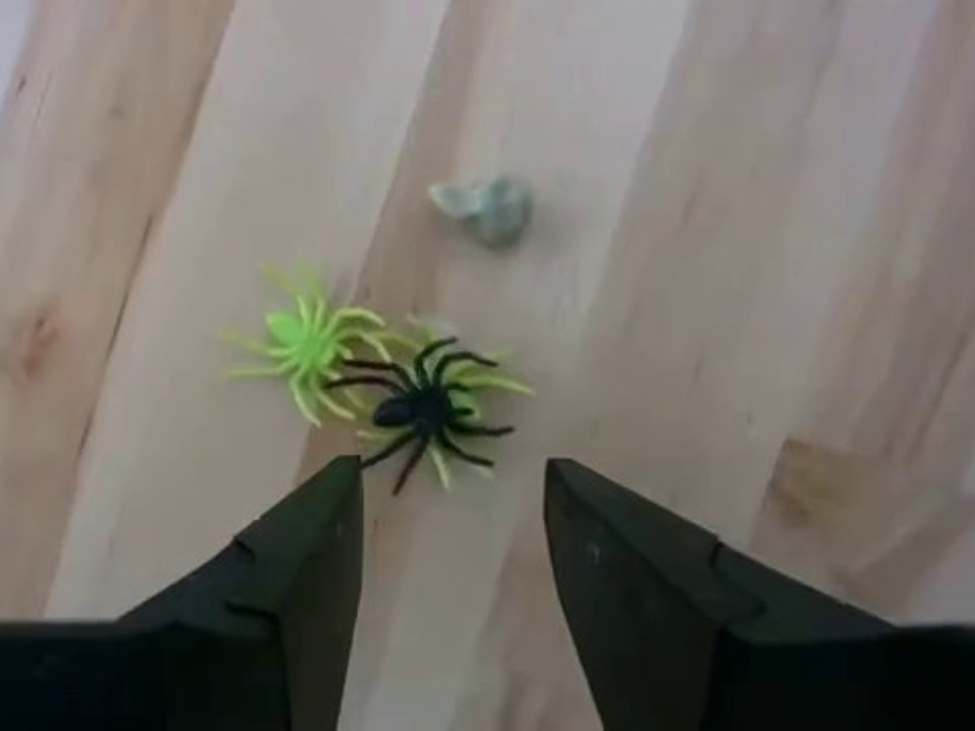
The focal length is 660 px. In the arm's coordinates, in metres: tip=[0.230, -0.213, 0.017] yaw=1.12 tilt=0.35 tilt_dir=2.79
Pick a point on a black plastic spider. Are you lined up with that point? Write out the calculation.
Black plastic spider: at (419, 409)
Going straight down, the gripper lands at: (450, 466)
Offset right in the image ≈ -0.006 m
Offset up in the image ≈ 0.012 m
Image right, in the arm's axes = (cos(yaw), sin(yaw)) = (cos(1.12), sin(1.12)) = (0.436, 0.900)
Image up, in the arm's axes = (-sin(yaw), cos(yaw)) = (-0.900, 0.436)
Move = offset right · image right + offset up · image up = -0.006 · (0.436, 0.900) + 0.012 · (-0.900, 0.436) = (-0.013, 0.000) m
Target = tip + move = (0.230, -0.213) + (-0.013, 0.000) = (0.217, -0.213) m
Distance to move = √((-0.013)² + 0.000²) = 0.013 m
Lined up (within 0.02 m)? 0.013 < 0.02, so yes
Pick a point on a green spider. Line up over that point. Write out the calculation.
Green spider: at (319, 331)
Going straight down, the gripper lands at: (450, 466)
Offset right in the image ≈ -0.026 m
Offset up in the image ≈ 0.027 m
Image right, in the arm's axes = (cos(yaw), sin(yaw)) = (cos(1.12), sin(1.12)) = (0.436, 0.900)
Image up, in the arm's axes = (-sin(yaw), cos(yaw)) = (-0.900, 0.436)
Move = offset right · image right + offset up · image up = -0.026 · (0.436, 0.900) + 0.027 · (-0.900, 0.436) = (-0.036, -0.012) m
Target = tip + move = (0.230, -0.213) + (-0.036, -0.012) = (0.194, -0.225) m
Distance to move = √((-0.036)² + (-0.012)²) = 0.038 m
Lined up before moving (within 0.02 m)? 0.038 ≥ 0.02, so no
